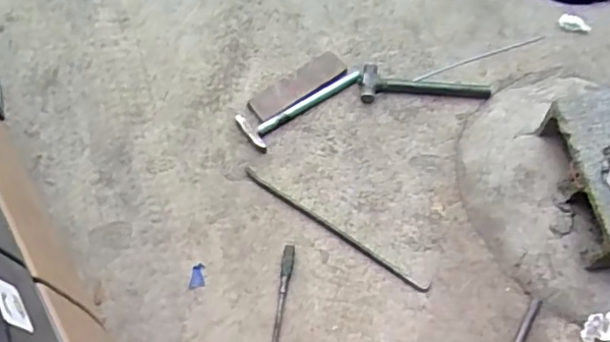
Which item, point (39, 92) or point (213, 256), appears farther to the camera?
point (39, 92)

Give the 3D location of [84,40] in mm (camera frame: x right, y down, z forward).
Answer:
(-674, -398, 1811)

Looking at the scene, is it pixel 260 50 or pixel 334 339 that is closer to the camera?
pixel 334 339

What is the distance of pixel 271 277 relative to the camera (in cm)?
148.5

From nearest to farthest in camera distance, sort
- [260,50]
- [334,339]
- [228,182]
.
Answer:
[334,339]
[228,182]
[260,50]

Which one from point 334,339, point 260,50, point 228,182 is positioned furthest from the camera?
point 260,50

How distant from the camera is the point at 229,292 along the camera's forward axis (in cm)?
148.9

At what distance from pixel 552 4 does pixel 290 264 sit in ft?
3.63

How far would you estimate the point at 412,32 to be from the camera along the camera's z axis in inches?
70.39

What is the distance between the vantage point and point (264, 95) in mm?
1661

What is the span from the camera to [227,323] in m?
1.46

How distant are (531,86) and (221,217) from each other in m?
0.94

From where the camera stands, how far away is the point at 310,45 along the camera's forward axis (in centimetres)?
180.9

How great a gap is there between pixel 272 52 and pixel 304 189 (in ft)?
1.52

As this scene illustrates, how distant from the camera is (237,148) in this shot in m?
1.64

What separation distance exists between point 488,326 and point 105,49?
130.7cm

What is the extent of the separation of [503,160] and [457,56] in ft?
1.25

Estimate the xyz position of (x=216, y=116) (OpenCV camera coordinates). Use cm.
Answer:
(-25.0, -15.5, 168.4)

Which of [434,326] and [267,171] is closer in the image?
[434,326]

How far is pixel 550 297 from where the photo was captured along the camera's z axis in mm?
1424

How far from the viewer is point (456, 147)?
1642 mm

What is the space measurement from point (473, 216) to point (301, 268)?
0.46 metres

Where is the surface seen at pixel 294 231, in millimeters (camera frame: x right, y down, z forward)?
(-27, 158, 1547)
